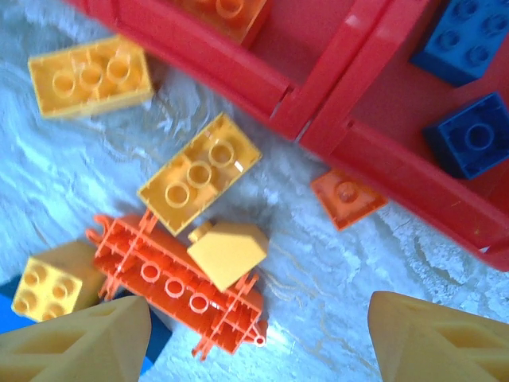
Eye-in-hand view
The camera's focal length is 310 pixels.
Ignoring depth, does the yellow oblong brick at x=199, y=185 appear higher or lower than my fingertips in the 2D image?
The yellow oblong brick at x=199, y=185 is higher in the 2D image.
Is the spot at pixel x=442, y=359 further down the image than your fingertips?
Yes.
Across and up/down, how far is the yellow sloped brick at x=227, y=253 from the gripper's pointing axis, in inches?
To center the yellow sloped brick at x=227, y=253 on the tool axis, the gripper moves 0.6 in left and 1.0 in down.
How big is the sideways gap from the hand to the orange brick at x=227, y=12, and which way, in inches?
Something like 0.6 in left.
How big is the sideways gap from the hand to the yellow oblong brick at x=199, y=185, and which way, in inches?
Something like 1.2 in left.
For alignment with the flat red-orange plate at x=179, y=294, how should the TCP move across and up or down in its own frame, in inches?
Move the gripper 1.7 in left and 2.1 in down.
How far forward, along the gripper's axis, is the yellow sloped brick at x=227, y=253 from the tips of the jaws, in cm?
Looks like 6.1 cm.
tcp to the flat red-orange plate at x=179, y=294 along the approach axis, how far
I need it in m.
0.061 m in the pointing direction.
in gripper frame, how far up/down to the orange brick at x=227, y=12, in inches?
The up/down move of the end effector in its own frame that lines it up with the orange brick at x=227, y=12 is 3.4 in up.
